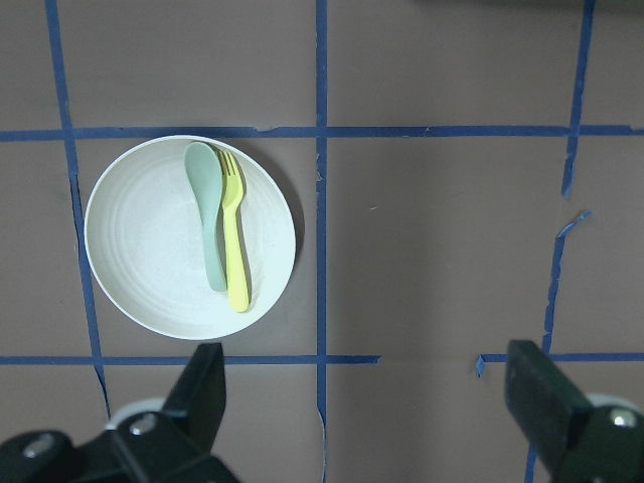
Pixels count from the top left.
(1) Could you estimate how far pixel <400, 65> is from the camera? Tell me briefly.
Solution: The camera is 42.9cm from pixel <400, 65>.
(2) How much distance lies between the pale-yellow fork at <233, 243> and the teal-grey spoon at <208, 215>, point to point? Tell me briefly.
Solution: Approximately 3.5cm.
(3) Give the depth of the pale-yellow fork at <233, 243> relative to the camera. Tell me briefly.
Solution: Approximately 45.4cm.
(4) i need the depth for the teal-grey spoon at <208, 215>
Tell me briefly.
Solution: It's about 44.2cm away.
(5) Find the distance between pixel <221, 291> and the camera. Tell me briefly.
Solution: That's 46.7cm.
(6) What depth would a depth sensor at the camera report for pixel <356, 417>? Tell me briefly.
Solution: Roughly 52.1cm.
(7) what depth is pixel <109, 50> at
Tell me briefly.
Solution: 42.3cm, roughly.
